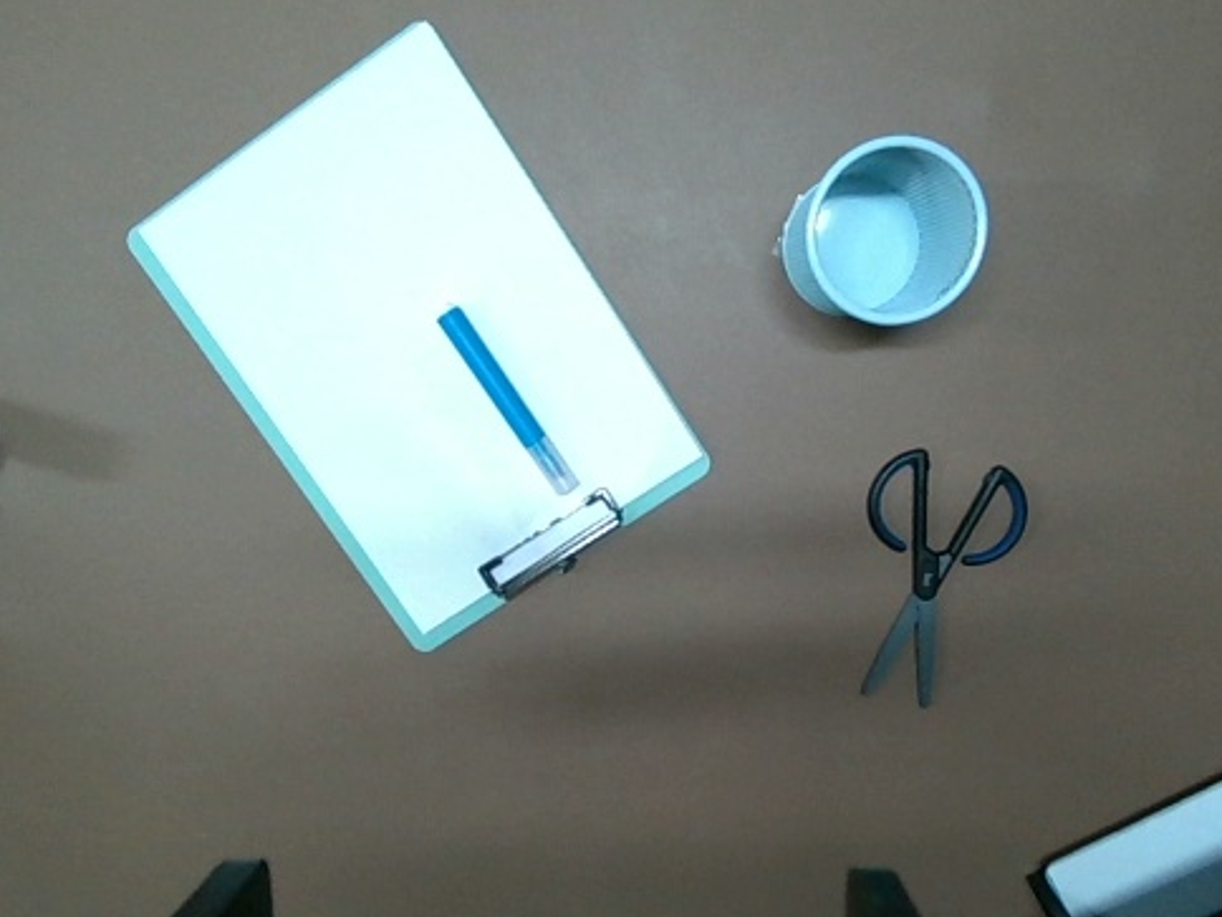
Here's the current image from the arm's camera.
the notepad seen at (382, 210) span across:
0.22 meters
